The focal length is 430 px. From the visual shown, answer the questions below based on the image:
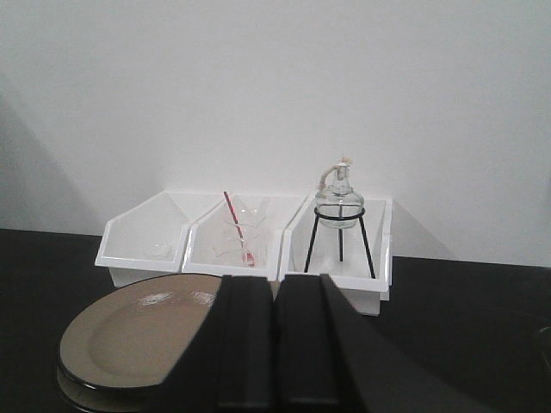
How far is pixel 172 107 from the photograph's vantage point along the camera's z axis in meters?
0.85

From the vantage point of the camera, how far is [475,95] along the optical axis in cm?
69.2

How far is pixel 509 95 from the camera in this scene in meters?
0.68

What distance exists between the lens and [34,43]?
2.932ft

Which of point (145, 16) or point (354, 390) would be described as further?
point (145, 16)

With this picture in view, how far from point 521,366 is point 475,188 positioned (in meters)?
0.32

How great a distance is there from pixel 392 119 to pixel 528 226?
29.3 centimetres

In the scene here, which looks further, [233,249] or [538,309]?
[233,249]

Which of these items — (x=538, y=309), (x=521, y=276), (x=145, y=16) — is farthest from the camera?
(x=145, y=16)

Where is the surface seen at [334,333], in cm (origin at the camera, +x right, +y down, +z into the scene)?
(1.2, 2.9, 8.8)

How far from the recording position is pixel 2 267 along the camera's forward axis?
2.803 feet

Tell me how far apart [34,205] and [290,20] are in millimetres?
740

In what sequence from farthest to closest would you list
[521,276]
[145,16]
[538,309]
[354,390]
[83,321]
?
[145,16]
[521,276]
[538,309]
[83,321]
[354,390]

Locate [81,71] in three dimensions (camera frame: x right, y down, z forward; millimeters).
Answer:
(-399, -249, 882)

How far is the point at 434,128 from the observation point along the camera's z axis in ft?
2.38

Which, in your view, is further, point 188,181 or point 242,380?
point 188,181

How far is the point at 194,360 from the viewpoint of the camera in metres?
0.08

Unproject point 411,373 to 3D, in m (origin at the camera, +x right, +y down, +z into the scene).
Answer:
(0.023, 0.031, 0.072)

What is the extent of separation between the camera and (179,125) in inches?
33.66

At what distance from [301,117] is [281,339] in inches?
28.10

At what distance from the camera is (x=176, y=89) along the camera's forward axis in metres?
0.83

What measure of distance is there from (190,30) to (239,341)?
79.3 cm

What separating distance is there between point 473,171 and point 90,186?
787 mm
